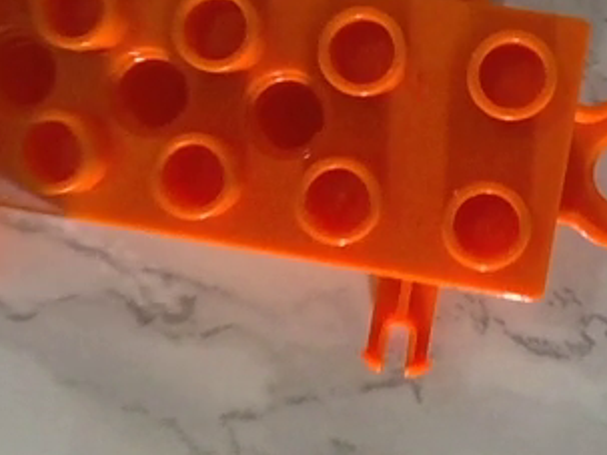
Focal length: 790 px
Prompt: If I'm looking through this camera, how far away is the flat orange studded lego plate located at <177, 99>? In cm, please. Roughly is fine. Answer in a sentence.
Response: From where the picture was taken, the flat orange studded lego plate located at <177, 99> is about 9 centimetres away.

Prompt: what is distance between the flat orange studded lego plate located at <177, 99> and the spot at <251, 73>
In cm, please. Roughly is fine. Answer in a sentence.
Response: The segment joining the flat orange studded lego plate located at <177, 99> and the spot at <251, 73> has a length of 1 centimetre.

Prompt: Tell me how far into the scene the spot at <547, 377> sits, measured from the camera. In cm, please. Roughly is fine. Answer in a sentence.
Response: Relative to the camera, the spot at <547, 377> sits at a depth of 10 centimetres.

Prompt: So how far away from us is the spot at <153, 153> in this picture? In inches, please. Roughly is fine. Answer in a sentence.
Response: The spot at <153, 153> has a depth from the camera of 4 inches.

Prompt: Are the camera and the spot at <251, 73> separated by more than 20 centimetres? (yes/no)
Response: No.

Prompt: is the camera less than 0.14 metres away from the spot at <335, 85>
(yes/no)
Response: Yes.

